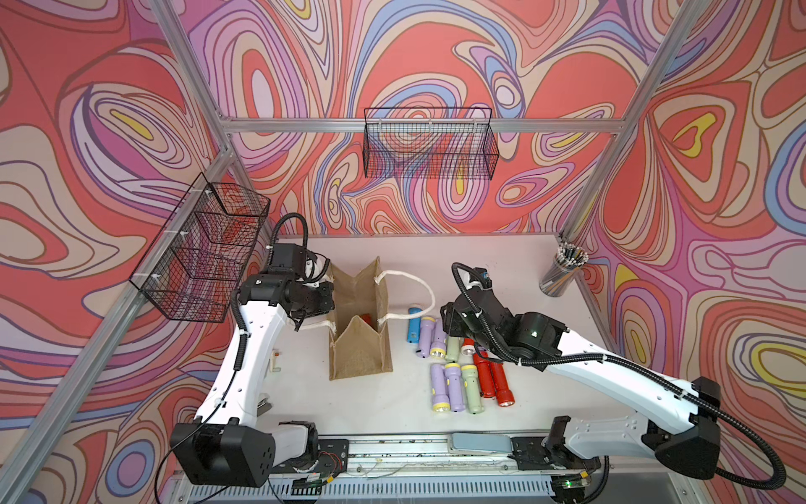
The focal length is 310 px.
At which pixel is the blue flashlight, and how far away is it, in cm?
(414, 332), 93.3 cm
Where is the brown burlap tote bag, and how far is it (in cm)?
(359, 341), 78.1 cm
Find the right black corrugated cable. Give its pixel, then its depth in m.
(779, 484), 0.371 m
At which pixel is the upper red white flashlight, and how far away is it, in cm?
(466, 356), 90.4 cm
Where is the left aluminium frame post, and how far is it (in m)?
(232, 146), 0.946 m
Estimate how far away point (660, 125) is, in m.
0.81
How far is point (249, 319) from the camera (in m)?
0.47
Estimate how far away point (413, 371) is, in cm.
88.9
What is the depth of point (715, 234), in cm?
66.1
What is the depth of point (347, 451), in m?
0.75
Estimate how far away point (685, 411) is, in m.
0.40
